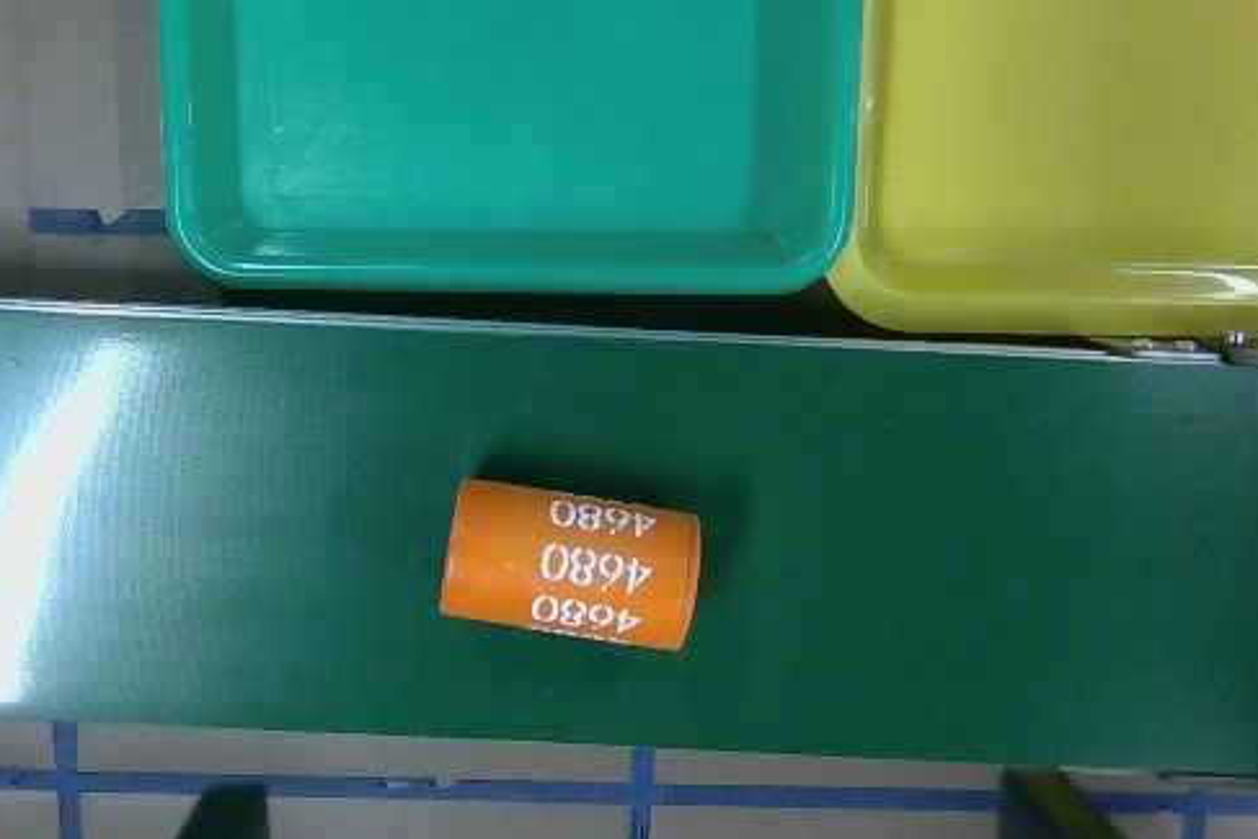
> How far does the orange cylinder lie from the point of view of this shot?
0.388 m
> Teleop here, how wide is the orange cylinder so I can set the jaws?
0.046 m
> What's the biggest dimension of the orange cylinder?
0.081 m
